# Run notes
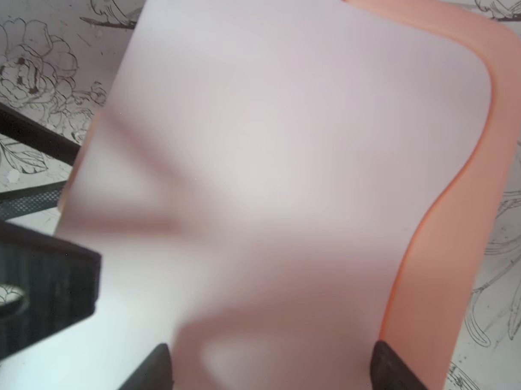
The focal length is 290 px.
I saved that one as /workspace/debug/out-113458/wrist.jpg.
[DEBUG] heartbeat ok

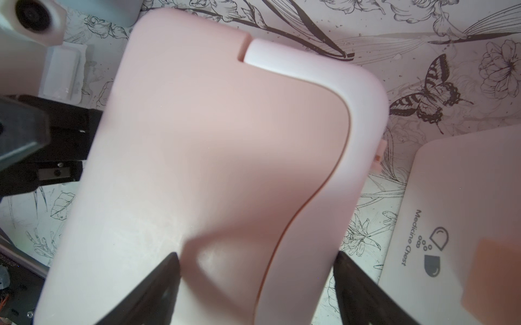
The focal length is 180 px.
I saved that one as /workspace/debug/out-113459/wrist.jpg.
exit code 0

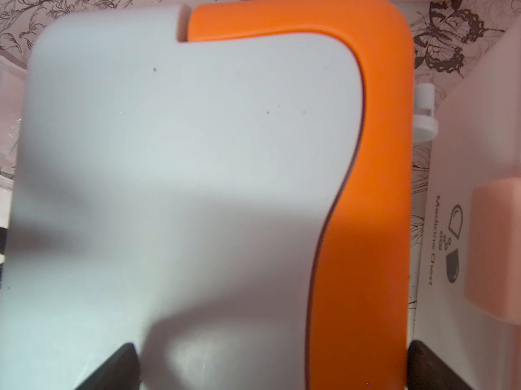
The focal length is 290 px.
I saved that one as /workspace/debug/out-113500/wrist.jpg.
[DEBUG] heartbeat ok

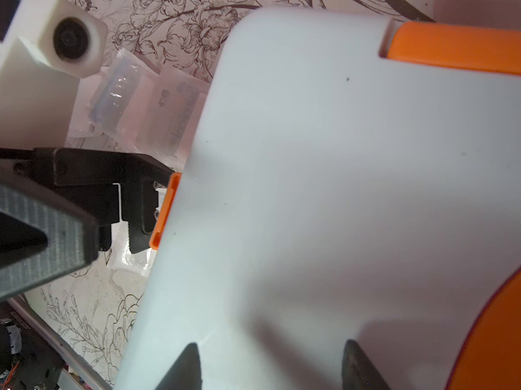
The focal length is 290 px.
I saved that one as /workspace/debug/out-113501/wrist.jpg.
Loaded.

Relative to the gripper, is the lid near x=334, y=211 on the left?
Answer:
No
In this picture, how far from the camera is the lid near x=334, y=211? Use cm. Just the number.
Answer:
10.5
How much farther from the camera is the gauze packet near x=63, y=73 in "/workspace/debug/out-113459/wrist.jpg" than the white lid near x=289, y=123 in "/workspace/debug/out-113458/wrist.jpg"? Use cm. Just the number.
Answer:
19.2
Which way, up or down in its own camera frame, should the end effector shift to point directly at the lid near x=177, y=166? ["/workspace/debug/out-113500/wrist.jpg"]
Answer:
up
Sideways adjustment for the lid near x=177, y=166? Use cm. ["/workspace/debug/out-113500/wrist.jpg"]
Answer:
3.2 to the left
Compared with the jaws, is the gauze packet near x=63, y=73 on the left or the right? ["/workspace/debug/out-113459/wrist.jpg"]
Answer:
left
